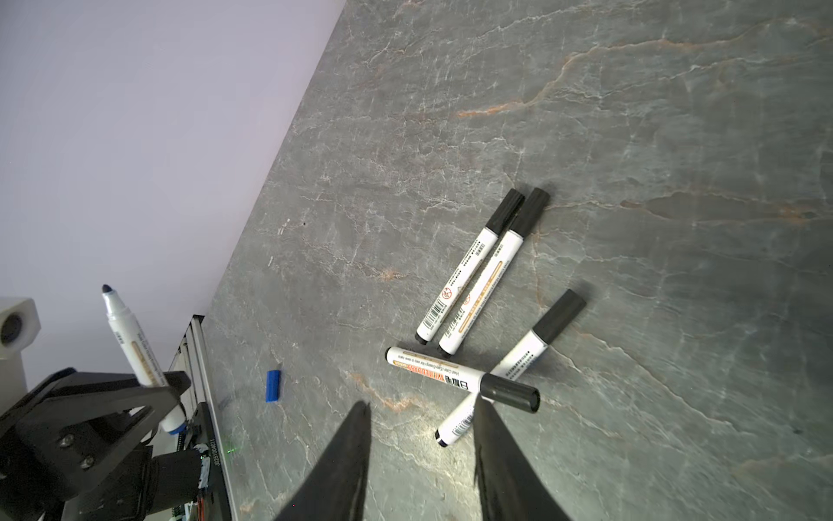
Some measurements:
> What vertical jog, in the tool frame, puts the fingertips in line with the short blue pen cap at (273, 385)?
Down: 224 mm.
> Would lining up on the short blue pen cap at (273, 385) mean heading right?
No
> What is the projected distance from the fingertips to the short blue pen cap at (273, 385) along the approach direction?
Approx. 200 mm.
